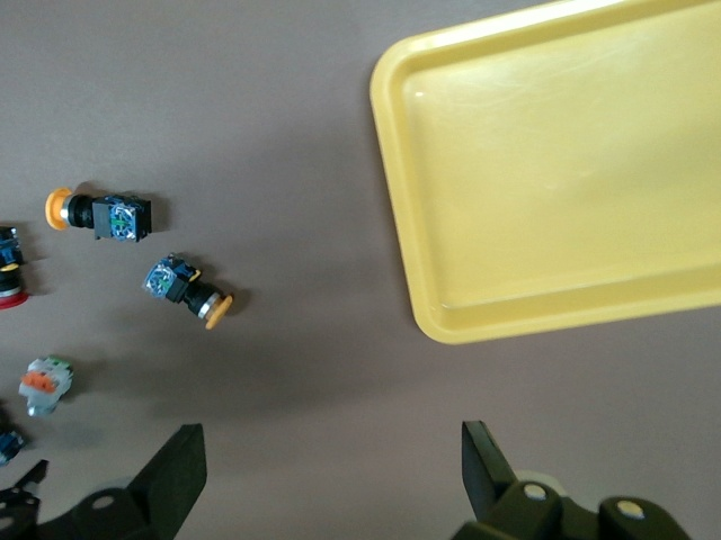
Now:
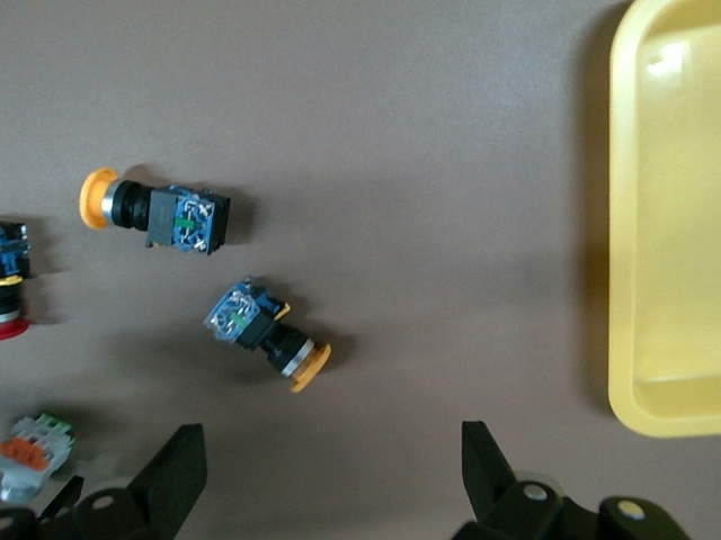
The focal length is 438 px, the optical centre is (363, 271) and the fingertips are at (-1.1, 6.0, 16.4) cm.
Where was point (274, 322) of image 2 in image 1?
[188, 283]
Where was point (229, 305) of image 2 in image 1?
[156, 274]
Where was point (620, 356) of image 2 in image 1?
[417, 292]
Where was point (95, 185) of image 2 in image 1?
[55, 200]
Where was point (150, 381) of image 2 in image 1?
[115, 329]
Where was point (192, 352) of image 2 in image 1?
[139, 307]
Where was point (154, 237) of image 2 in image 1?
[99, 233]
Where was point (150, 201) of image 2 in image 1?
[92, 209]
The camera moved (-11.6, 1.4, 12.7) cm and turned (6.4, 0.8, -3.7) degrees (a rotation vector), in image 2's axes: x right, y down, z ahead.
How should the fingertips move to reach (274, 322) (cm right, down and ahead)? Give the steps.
In image 1: (188, 283)
Lens distortion: small
Without the rotation = (188, 283) rotated by (-6.4, -0.8, 3.7) degrees = (177, 321)
Shift in x = 177 − 274 = -97 px
Pixels from centre = 177 − 363 = -186 px
Depth = (focal length × move right − pixels from centre × move ahead) ÷ shift = (438 × (-11.6) − (-186) × 12.7) ÷ (-97) = (-5080.8 − (-2362.2)) ÷ (-97) = -2718.6 ÷ (-97) = 28.0 cm
Right of the camera = (x − centre x) × depth ÷ focal length = (274 − 363) × 28.0 ÷ 438 = -5.7 cm
Down from the camera = (y − centre y) × depth ÷ focal length = (322 − 271) × 28.0 ÷ 438 = 3.3 cm
From the fingertips = (right, down, depth) − fingertips = (-5.7, 3.3, 28.0) − (-1.1, 6.0, 16.4) = (-4.6, -2.7, 11.6) cm
If I closed now, would that point be between the fingertips? no
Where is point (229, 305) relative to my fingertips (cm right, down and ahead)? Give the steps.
In image 1: (156, 274)
Lens distortion: small
Without the rotation = (156, 274) rotated by (-6.4, -0.8, 3.7) degrees = (146, 310)
Shift in x = 146 − 229 = -83 px
Pixels from centre = 146 − 363 = -217 px
Depth = (focal length × move right − pixels from centre × move ahead) ÷ shift = (438 × (-11.6) − (-217) × 12.7) ÷ (-83) = (-5080.8 − (-2755.9)) ÷ (-83) = -2324.9 ÷ (-83) = 28.0 cm
Right of the camera = (x − centre x) × depth ÷ focal length = (229 − 363) × 28.0 ÷ 438 = -8.6 cm
Down from the camera = (y − centre y) × depth ÷ focal length = (305 − 271) × 28.0 ÷ 438 = 2.2 cm
From the fingertips = (right, down, depth) − fingertips = (-8.6, 2.2, 28.0) − (-1.1, 6.0, 16.4) = (-7.5, -3.8, 11.6) cm
If I closed now, would that point be between the fingertips? no
